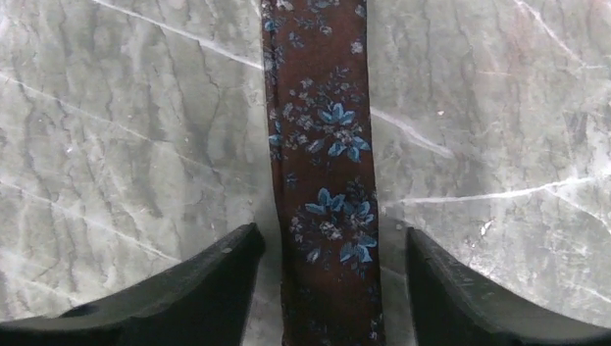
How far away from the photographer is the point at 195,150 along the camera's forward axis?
0.158 metres

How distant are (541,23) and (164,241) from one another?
0.162m

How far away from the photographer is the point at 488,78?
0.502 ft

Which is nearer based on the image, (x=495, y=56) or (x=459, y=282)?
(x=459, y=282)

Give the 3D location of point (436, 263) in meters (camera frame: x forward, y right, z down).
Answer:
(0.104, 0.033, 0.023)

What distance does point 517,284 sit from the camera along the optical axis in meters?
0.150

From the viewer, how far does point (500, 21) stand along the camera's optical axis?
0.154 m

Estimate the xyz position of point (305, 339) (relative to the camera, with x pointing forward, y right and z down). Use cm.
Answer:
(13.2, 0.0, 5.2)

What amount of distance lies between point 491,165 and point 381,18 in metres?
0.068

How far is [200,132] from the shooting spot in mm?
158

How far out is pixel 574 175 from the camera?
150 mm

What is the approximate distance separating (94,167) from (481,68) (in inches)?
5.75

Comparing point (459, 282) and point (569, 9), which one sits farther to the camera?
point (569, 9)

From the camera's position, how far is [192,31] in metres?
0.160

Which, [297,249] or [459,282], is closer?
[459,282]

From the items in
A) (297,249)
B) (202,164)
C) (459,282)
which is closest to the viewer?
(459,282)

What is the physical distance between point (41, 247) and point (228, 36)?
0.101m

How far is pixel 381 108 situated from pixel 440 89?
23 mm

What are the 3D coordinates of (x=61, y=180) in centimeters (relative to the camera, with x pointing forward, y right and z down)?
(16.1, -8.7, 0.3)

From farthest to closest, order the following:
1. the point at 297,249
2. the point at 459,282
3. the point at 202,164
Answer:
the point at 202,164, the point at 297,249, the point at 459,282

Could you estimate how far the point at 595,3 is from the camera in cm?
15.2

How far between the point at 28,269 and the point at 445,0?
181 mm

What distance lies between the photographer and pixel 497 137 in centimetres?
15.2
